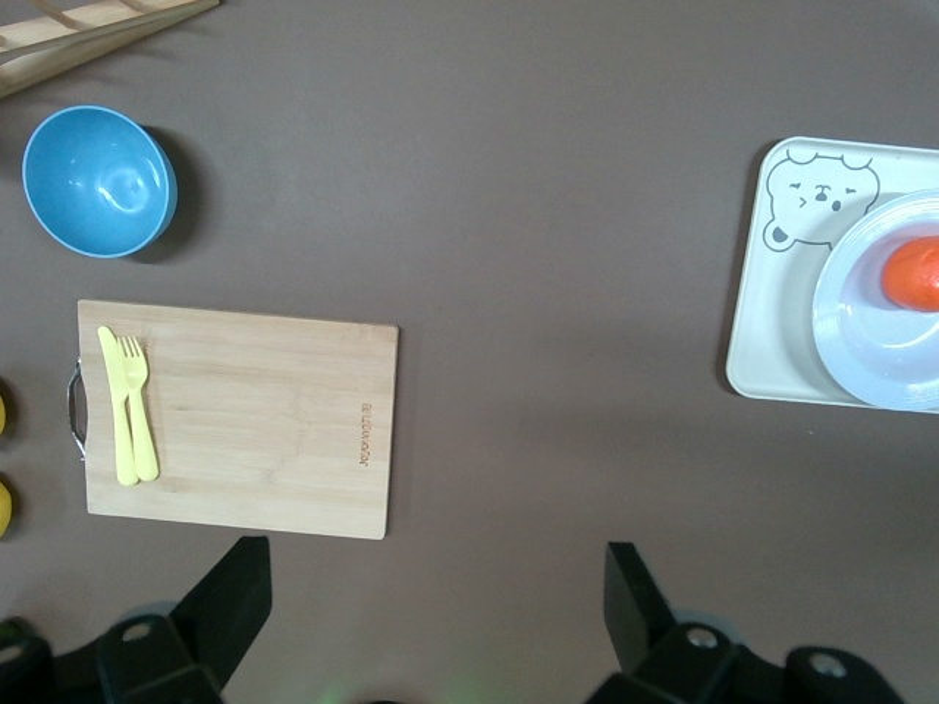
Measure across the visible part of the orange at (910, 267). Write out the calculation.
Real size ≈ 6.6 cm
Edges: (910, 241), (910, 308)
Apparent size = 308 − 241 = 67 px
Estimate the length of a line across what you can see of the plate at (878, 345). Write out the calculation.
Real size ≈ 20.5 cm
Edges: (875, 210), (875, 405)
Apparent size = 405 − 210 = 195 px
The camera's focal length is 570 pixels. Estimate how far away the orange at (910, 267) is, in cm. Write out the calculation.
Distance = focal length × real size ÷ apparent size = 570 × 6.6 ÷ 67 = 56.1 cm
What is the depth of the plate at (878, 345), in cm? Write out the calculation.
Distance = focal length × real size ÷ apparent size = 570 × 20.5 ÷ 195 = 59.9 cm
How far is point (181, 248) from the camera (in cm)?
57.9
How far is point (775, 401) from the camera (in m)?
0.613
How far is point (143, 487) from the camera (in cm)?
61.5
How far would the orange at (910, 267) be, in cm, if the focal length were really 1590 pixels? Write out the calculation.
Distance = focal length × real size ÷ apparent size = 1590 × 6.6 ÷ 67 = 156.6 cm
